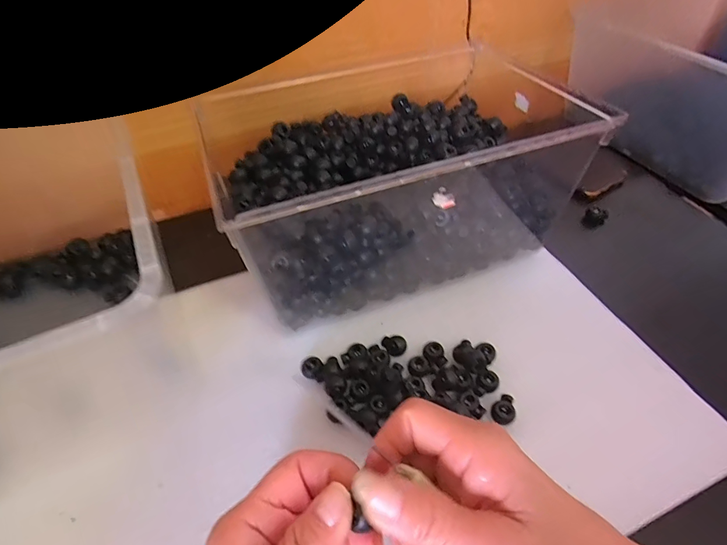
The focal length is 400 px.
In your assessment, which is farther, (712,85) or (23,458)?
(712,85)

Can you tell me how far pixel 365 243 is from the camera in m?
0.323

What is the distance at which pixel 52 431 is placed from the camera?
32.0 centimetres

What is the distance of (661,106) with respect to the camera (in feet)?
1.932

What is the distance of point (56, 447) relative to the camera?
0.317 meters

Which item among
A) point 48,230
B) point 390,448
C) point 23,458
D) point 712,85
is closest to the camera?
point 390,448

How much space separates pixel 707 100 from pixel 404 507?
656 millimetres

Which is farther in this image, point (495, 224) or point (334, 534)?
point (495, 224)

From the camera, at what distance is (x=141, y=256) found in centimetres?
22.9

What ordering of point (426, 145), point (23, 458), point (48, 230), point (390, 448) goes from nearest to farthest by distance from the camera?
point (390, 448), point (23, 458), point (426, 145), point (48, 230)

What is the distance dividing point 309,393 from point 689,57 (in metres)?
0.619

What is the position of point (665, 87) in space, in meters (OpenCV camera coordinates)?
(0.429, -0.263, 0.562)

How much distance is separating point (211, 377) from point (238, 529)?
201 millimetres

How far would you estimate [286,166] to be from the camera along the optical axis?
422mm

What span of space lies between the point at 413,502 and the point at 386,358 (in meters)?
0.177

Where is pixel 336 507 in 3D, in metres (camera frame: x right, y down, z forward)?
(-0.012, 0.109, 0.183)

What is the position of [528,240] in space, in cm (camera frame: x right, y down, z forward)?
(18.0, -3.5, 43.3)

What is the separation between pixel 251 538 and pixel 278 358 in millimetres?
207

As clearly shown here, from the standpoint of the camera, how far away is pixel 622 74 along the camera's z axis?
603 mm

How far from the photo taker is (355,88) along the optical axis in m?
0.613

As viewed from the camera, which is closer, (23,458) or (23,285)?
(23,458)

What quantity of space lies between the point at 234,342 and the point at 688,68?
2.147 ft

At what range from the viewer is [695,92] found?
0.533m
